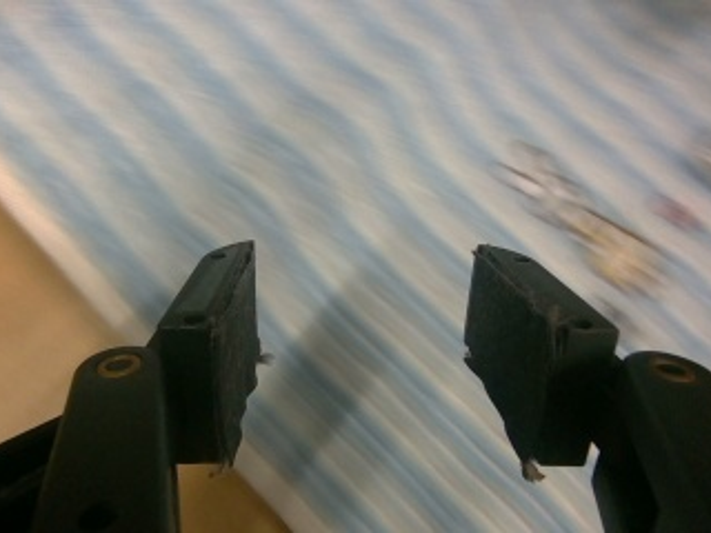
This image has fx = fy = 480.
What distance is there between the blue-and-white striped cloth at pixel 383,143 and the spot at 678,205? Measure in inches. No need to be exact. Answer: about 4 in
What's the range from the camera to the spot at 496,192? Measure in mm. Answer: about 173 mm
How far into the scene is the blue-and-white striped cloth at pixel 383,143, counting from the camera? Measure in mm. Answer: about 172 mm
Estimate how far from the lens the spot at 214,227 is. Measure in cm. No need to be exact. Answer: about 15 cm
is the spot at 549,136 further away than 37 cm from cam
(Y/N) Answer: N
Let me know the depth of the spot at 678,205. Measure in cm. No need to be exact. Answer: about 18 cm
